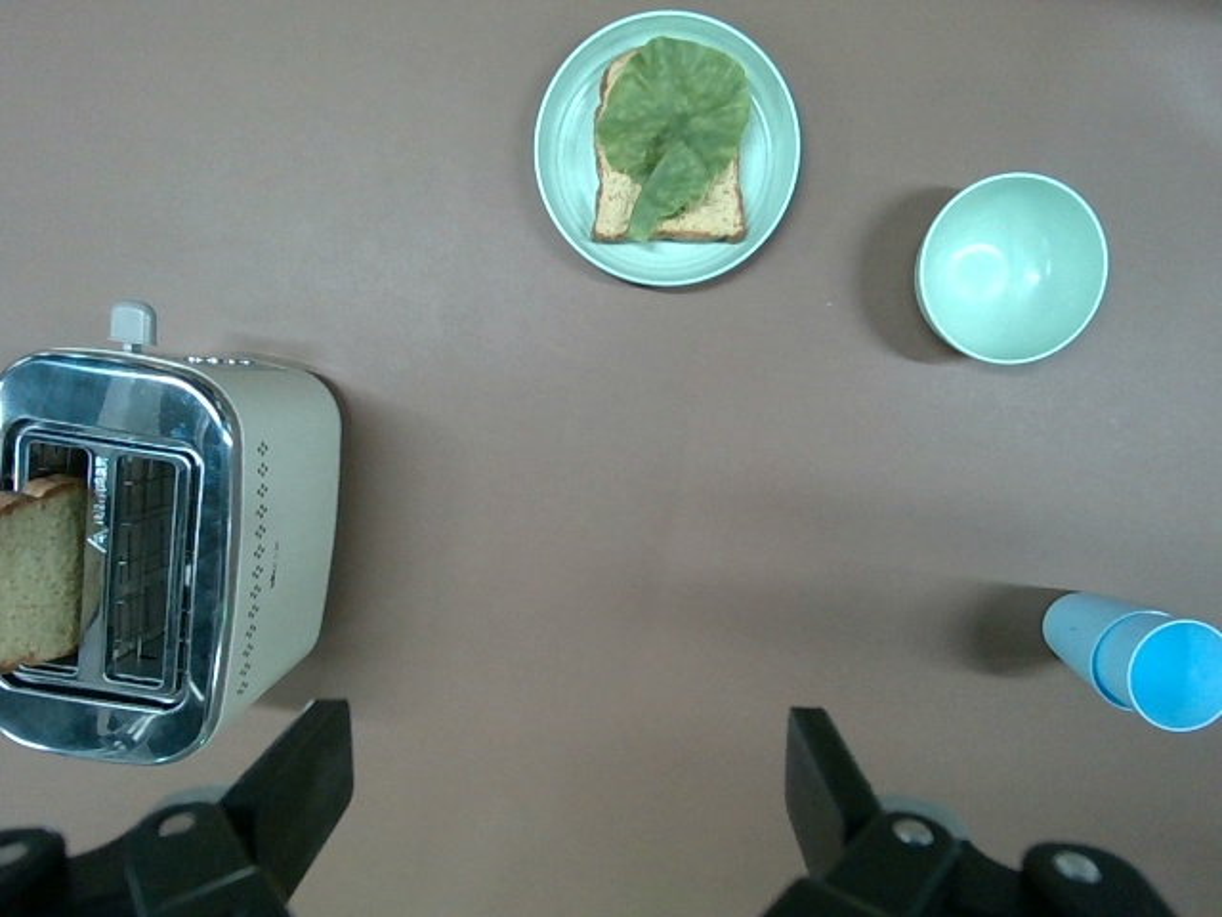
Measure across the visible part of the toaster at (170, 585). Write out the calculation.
Real size: about 24.9 cm
Edge pixels: (170, 356), (170, 759)
Size in pixels = 759 - 356 = 403 px
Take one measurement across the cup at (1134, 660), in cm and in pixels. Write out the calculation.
Real size: about 7.4 cm
Edge pixels: (1121, 707), (1149, 608)
Size in pixels = sqrt((1149 - 1121)^2 + (707 - 608)^2) = 103 px
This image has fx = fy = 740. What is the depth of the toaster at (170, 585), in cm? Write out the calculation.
Distance = focal length * real size / size in pixels = 740 * 24.9 / 403 = 45.7 cm
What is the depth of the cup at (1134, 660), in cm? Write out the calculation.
Distance = focal length * real size / size in pixels = 740 * 7.4 / 103 = 53.2 cm
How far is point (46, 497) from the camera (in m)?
0.421
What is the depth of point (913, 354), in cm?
58.9
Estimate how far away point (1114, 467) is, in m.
0.597
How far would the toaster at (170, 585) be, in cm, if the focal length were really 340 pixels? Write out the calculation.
Distance = focal length * real size / size in pixels = 340 * 24.9 / 403 = 21.0 cm
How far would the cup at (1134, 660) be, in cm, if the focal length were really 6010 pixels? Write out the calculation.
Distance = focal length * real size / size in pixels = 6010 * 7.4 / 103 = 431.8 cm
